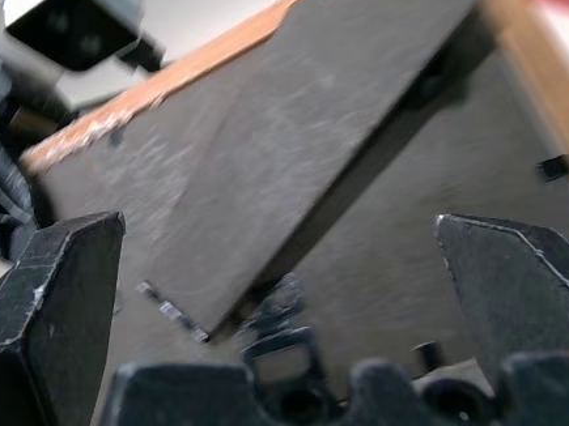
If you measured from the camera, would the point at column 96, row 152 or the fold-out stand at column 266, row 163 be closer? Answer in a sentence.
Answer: For the point at column 96, row 152 versus the fold-out stand at column 266, row 163, closer to the camera is the fold-out stand at column 266, row 163.
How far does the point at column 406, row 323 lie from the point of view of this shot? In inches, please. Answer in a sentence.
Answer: The camera sees the point at column 406, row 323 at a depth of 5.0 in.
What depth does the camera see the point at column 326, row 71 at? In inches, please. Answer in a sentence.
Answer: The point at column 326, row 71 sits 5.0 in from the camera.
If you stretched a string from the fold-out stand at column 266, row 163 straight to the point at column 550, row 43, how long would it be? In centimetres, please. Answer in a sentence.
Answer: The 3D distance between the fold-out stand at column 266, row 163 and the point at column 550, row 43 comes to 7.6 cm.
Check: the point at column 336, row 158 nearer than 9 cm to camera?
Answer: No.
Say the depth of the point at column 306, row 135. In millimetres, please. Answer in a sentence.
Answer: The point at column 306, row 135 lies at roughly 127 mm from the camera.
